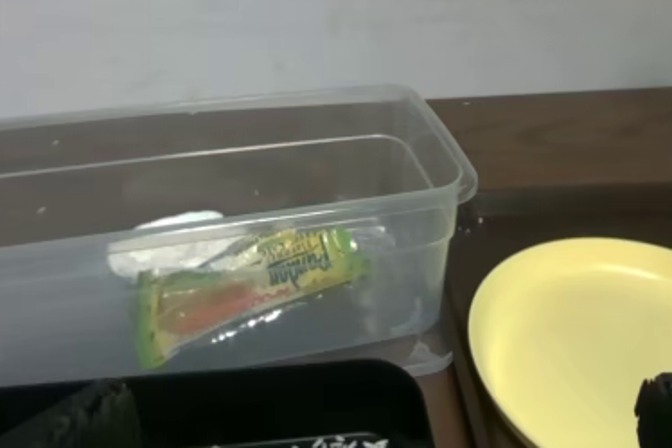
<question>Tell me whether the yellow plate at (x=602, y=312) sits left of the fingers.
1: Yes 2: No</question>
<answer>2</answer>
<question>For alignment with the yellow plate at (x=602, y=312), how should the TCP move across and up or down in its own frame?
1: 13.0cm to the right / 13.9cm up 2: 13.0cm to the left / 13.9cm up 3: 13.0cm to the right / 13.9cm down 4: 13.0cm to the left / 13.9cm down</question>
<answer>3</answer>
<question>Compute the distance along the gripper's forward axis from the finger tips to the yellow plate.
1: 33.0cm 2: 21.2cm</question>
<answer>2</answer>
